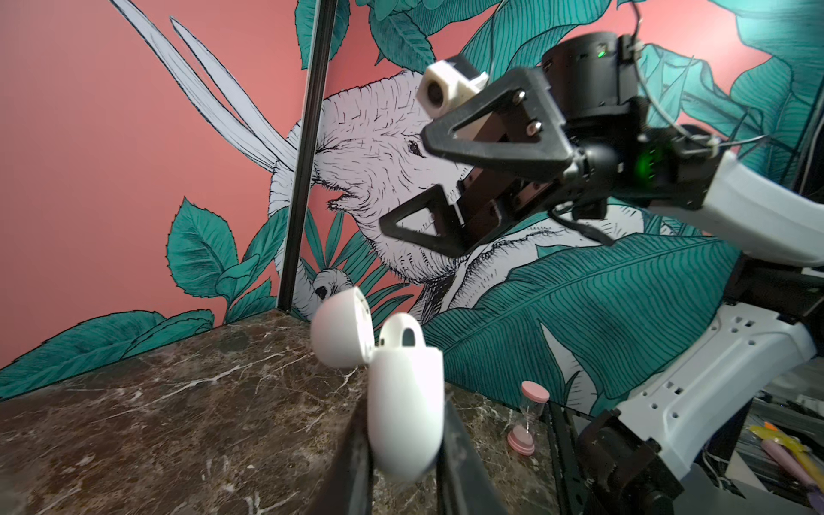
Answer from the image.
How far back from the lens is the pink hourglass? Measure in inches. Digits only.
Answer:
18.5
